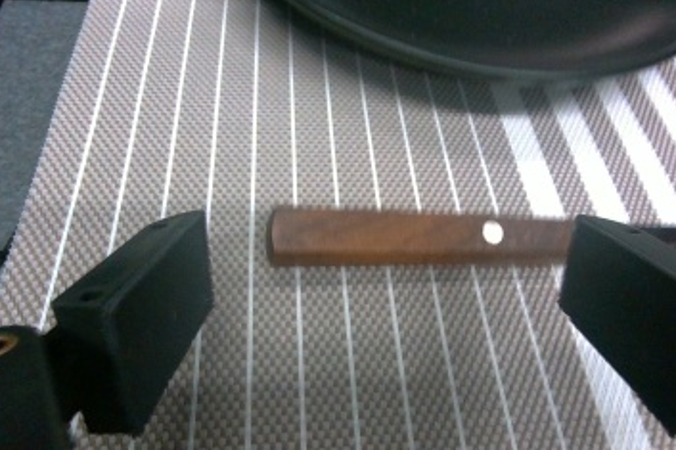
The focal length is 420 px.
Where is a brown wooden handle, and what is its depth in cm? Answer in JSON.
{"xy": [316, 236], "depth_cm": 11.0}
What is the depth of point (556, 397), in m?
0.107
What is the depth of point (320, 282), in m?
0.116
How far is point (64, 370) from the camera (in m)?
0.061
